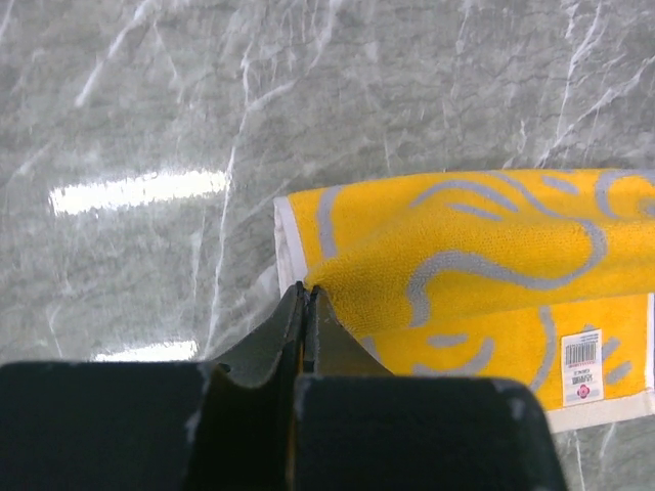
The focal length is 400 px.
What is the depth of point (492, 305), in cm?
17.8
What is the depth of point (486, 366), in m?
0.244
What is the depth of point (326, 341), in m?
0.093
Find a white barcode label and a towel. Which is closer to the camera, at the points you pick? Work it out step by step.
White barcode label: pixel (583, 388), depth ≈ 25.9 cm
Towel: pixel (515, 275), depth ≈ 16.9 cm
Compare the depths: 16.9 < 25.9
Closer: towel
